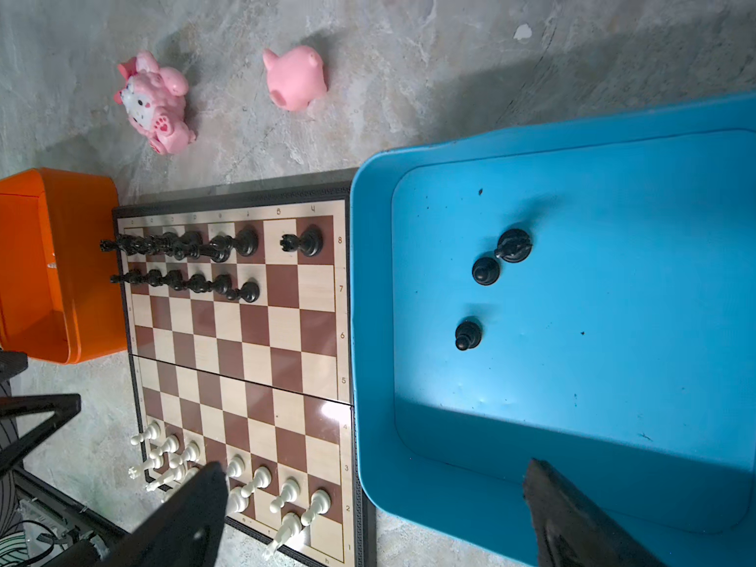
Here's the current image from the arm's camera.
Suppose the image is cut down the middle and the two halves trade places. Would the pink kitty figurine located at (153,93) then sit in the right-hand half? Answer: yes
Would the orange tray located at (81,332) be left of centre in a horizontally flipped copy of this image? Answer: no
When the gripper slides sideways to push the pink kitty figurine, which side of the gripper trails, left or right, from the camera's view? Answer: right
